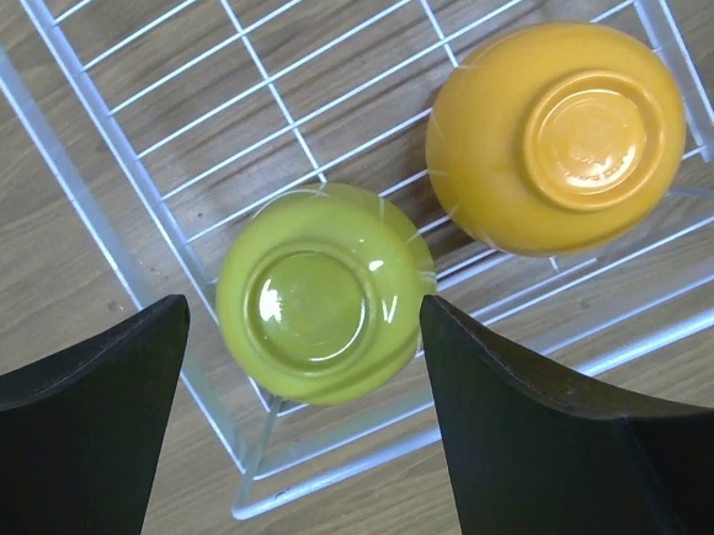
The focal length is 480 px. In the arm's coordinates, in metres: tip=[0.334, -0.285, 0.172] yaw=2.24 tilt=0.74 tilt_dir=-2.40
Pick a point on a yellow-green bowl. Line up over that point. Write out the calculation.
Yellow-green bowl: pixel (326, 277)
Spot straight below the gripper: (317, 271)
Gap right in the picture ≈ 0.005 m
Gap up in the picture ≈ -0.002 m
Picture right, in the arm's axes = (cos(yaw), sin(yaw)) = (cos(2.24), sin(2.24)) = (-0.620, 0.784)
Picture up, in the arm's axes = (-sin(yaw), cos(yaw)) = (-0.784, -0.620)
Move = gap right * picture right + gap up * picture up = 0.005 * (-0.620, 0.784) + (-0.002) * (-0.784, -0.620) = (-0.002, 0.005) m
Goal = tip + move = (0.334, -0.285) + (-0.002, 0.005) = (0.332, -0.280) m
Length of the move = sqrt((-0.002)^2 + 0.005^2) = 0.005 m
Lined up to begin with (within 0.02 m)? 0.005 < 0.02, so yes
